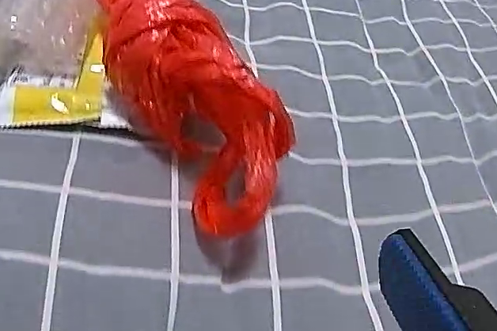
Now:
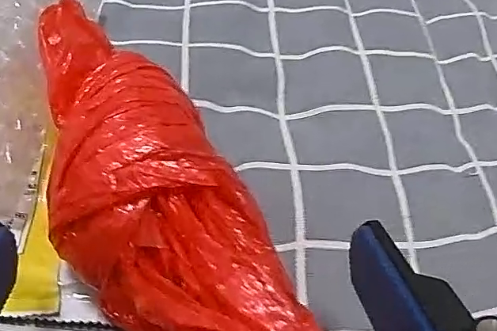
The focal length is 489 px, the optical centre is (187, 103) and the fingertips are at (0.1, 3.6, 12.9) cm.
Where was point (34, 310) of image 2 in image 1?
[83, 116]
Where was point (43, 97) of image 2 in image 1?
[94, 1]
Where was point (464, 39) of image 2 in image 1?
[388, 10]
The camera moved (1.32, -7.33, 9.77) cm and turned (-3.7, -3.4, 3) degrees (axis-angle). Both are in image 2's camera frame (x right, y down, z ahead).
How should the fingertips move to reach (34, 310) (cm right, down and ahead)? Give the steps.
Match in image 1: (83, 116)
Lens distortion: too large to triangulate
Estimated depth ≈ 14.3 cm
Right of the camera ≈ -5.0 cm
Down from the camera ≈ 6.7 cm
From the fingertips = (right, down, depth) - fingertips = (-5.0, 6.7, 14.3) - (0.1, 3.6, 12.9) = (-5.1, 3.1, 1.4) cm
If I closed now, would that point be between the fingertips? no
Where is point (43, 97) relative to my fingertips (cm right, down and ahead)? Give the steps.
Match in image 1: (94, 1)
Lens distortion: small
With the camera's turn undone = (94, 1) rotated by (3.7, 3.4, -3) degrees = (117, -27)
Shift in y = -27 - 97 = -124 px
Pixels from centre = -27 - 103 = -130 px
Depth = (focal length × move down - pixels from centre × move ahead) / shift = (489 × (-7.33) - (-130) × 9.77) / (-124) = (-3584.37 - (-1270.1)) / (-124) = -2314.27 / (-124) = 18.7 cm
Right of the camera ≈ -5.7 cm
Down from the camera ≈ -0.2 cm
From the fingertips = (right, down, depth) - fingertips = (-5.7, -0.2, 18.7) - (0.1, 3.6, 12.9) = (-5.8, -3.8, 5.8) cm
If I closed now, would that point be between the fingertips? no
